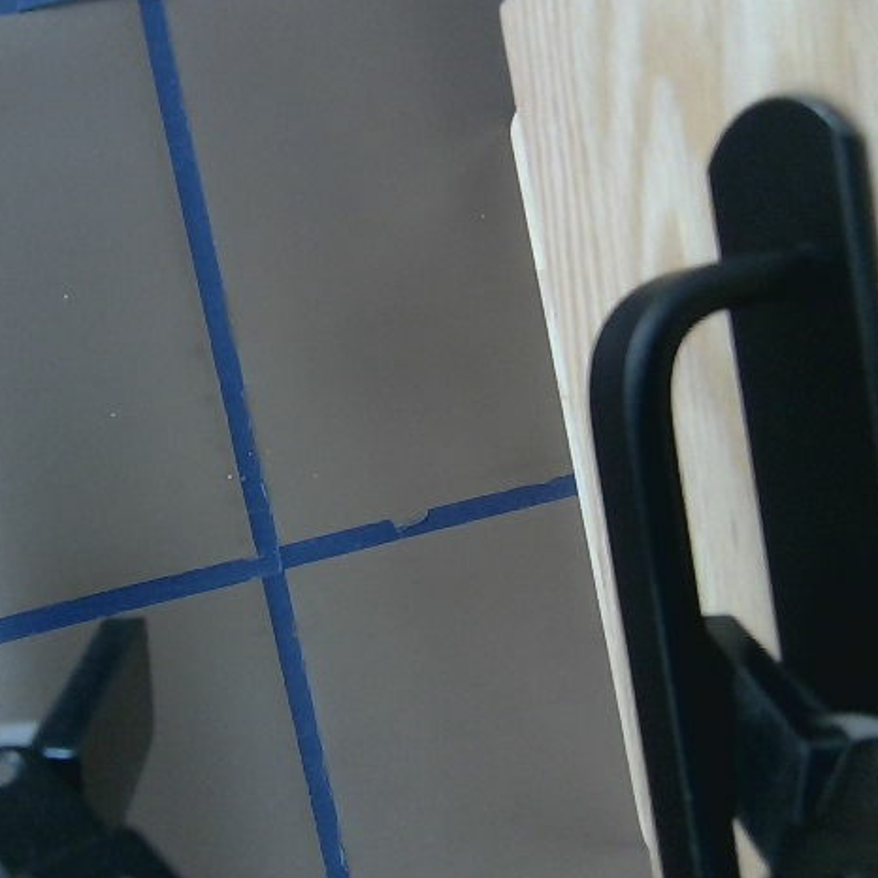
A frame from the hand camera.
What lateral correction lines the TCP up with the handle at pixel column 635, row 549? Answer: Looks like 3.2 centimeters to the right.
